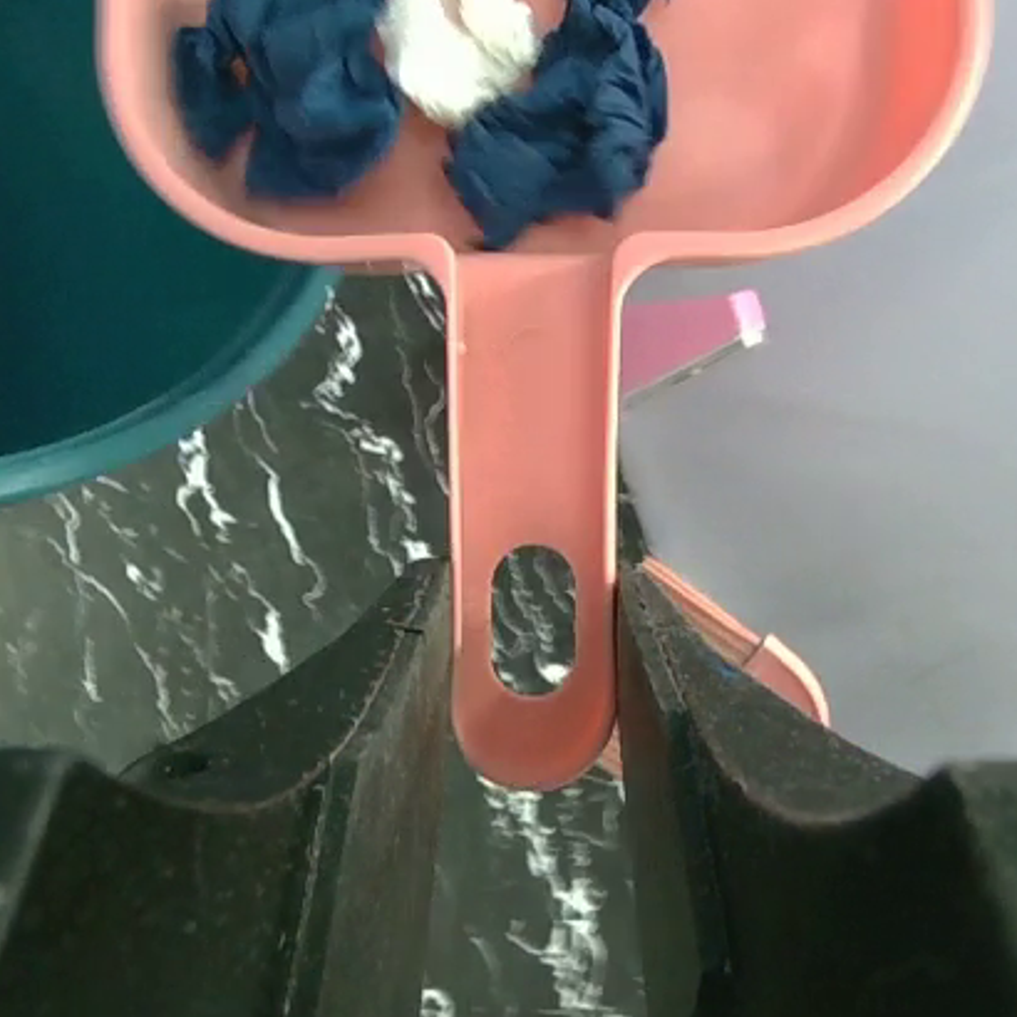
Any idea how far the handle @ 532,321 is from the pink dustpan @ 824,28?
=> 7.5 centimeters
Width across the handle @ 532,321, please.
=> 2.4 centimeters
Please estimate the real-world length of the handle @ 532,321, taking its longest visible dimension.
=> 7.7 centimeters
